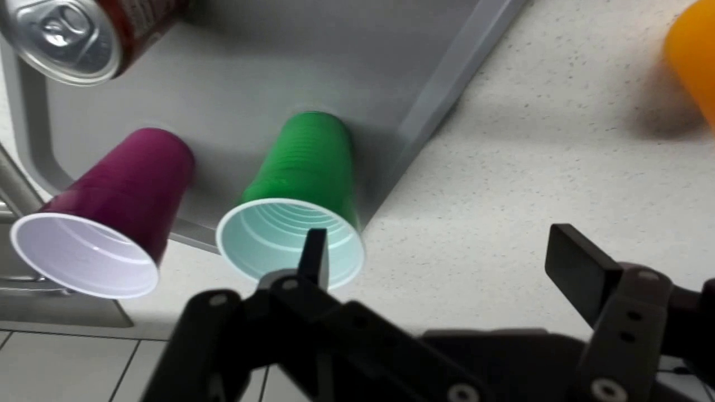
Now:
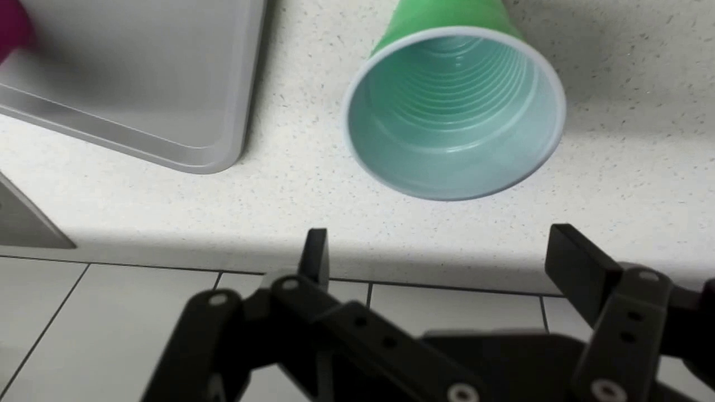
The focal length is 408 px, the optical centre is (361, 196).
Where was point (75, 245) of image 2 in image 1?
[132, 324]
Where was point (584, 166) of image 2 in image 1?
hidden
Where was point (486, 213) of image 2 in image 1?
[520, 304]
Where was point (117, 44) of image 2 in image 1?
hidden
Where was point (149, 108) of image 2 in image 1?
hidden
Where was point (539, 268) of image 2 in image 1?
hidden
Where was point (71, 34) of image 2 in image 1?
[225, 176]
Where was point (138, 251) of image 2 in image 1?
hidden
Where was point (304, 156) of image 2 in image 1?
[384, 262]
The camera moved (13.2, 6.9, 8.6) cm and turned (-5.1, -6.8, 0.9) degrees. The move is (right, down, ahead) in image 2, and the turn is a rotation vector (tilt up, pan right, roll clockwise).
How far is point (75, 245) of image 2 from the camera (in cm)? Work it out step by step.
Match in image 1: (132, 324)
Lens distortion: small
Without the rotation = (132, 324) rotated by (5.1, 6.8, -0.9) degrees = (198, 282)
Shift in x = 198 - 75 = 123 px
Pixels from centre = 198 - 361 = -163 px
Depth = (focal length * move right - pixels from centre * move ahead) / shift = (408 * 13.2 - (-163) * 8.6) / 123 = (5385.6 - (-1401.8)) / 123 = 6787.4 / 123 = 55.2 cm
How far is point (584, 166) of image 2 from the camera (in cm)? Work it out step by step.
Match in image 1: hidden, so can't triangulate
Depth ≈ 32.9 cm
